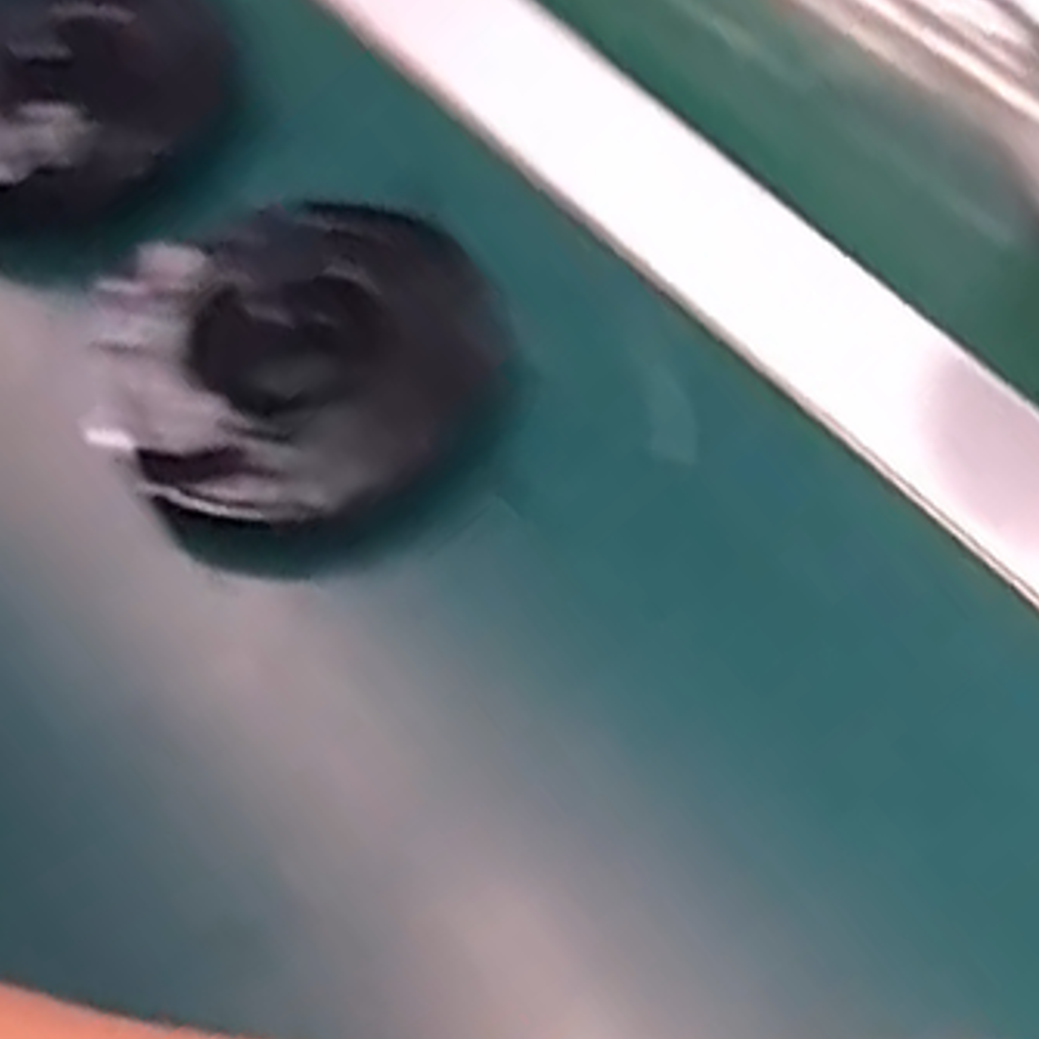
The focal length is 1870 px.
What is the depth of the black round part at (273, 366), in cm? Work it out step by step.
Edges: (89, 343), (510, 340)
Physical size ≈ 10.5 cm
Apparent size = √((510 − 89)² + (343 − 340)²) = 421 px
Depth = focal length × physical size / apparent size = 1870 × 10.5 / 421 = 46.6 cm
